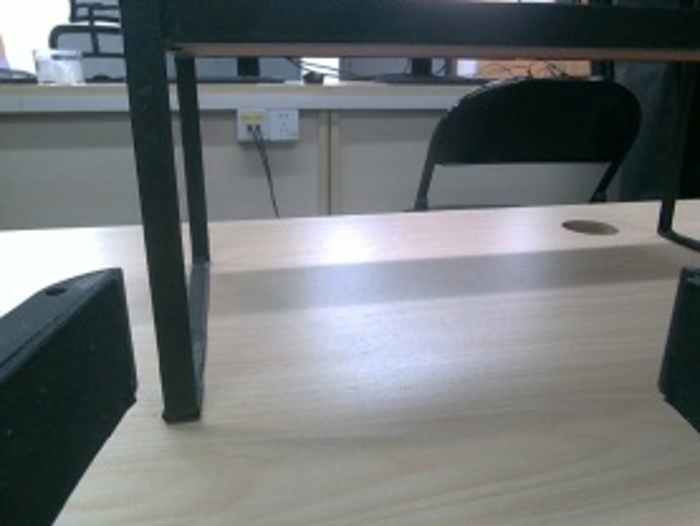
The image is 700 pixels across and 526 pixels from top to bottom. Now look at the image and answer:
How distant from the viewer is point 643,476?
0.725ft

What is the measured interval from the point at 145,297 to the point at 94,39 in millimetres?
2370

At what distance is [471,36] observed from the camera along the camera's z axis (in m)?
0.23

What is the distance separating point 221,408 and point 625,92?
1.14 meters

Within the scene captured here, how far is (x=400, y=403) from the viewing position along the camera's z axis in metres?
0.27

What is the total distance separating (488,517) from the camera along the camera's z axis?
0.661 feet

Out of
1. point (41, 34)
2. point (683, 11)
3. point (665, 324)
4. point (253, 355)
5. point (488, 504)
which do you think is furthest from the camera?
point (41, 34)

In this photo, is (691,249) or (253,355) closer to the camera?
(253,355)

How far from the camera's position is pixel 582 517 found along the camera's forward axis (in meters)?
0.20

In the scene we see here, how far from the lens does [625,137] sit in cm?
120.7

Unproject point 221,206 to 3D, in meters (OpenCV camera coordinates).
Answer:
(-0.371, -0.164, 1.575)

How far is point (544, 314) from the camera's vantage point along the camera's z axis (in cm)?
36.5

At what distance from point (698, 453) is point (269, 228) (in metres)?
0.41

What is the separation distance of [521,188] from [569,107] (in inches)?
23.20

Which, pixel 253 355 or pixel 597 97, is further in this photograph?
pixel 597 97

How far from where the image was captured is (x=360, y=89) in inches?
62.35

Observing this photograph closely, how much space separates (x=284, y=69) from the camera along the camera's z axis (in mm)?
1906

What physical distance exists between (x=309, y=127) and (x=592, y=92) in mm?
778

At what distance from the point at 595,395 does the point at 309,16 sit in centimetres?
22.2

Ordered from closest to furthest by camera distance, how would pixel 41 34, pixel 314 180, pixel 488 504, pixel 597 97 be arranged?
pixel 488 504 < pixel 597 97 < pixel 314 180 < pixel 41 34

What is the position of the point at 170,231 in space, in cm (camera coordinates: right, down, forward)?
(-7.4, -1.3, 22.6)

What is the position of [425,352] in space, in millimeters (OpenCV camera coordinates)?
(43, 51, 318)

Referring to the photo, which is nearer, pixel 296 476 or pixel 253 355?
pixel 296 476
